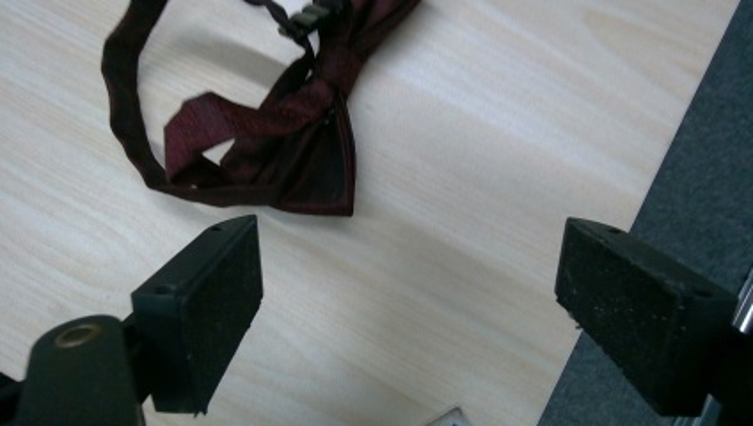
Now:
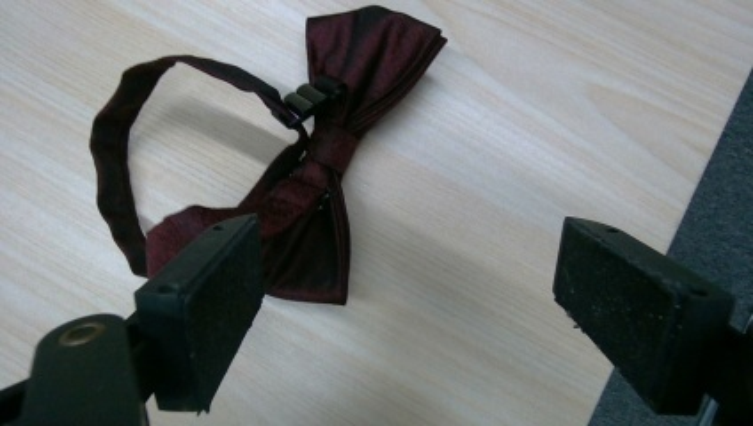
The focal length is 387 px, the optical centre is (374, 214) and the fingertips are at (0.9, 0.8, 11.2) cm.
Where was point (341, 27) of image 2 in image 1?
out of view
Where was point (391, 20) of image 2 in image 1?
out of view
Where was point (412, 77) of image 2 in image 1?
[414, 1]
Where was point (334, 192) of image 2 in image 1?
[340, 109]
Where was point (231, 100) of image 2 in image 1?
[237, 29]
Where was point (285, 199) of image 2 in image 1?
[293, 109]
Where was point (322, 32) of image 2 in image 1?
out of view
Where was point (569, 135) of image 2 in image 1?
[565, 59]
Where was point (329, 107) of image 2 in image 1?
[334, 23]
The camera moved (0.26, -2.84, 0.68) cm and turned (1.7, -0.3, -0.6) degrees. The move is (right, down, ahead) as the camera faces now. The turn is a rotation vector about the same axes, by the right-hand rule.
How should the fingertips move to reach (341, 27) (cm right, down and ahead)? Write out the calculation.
Same point in image 1: out of view, so can't triangulate
Estimated depth ≈ 15.8 cm
Right of the camera = (x − centre x) × depth / focal length = (341 − 374) × 15.8 / 387 = -1.3 cm
Down from the camera = (y − centre y) × depth / focal length = (27 − 214) × 15.8 / 387 = -7.6 cm
Offset = (right, down, depth) − fingertips = (-1.3, -7.6, 15.8) − (0.9, 0.8, 11.2) = (-2.2, -8.4, 4.6) cm
Is that point where the fingertips would close? no
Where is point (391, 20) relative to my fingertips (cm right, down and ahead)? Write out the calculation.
Same point in image 1: out of view, so can't triangulate
Estimated depth ≈ 15.2 cm
Right of the camera = (x − centre x) × depth / focal length = (391 − 374) × 15.2 / 387 = 0.7 cm
Down from the camera = (y − centre y) × depth / focal length = (20 − 214) × 15.2 / 387 = -7.6 cm
Offset = (right, down, depth) − fingertips = (0.7, -7.6, 15.2) − (0.9, 0.8, 11.2) = (-0.2, -8.4, 4.0) cm
Is that point where the fingertips would close? no
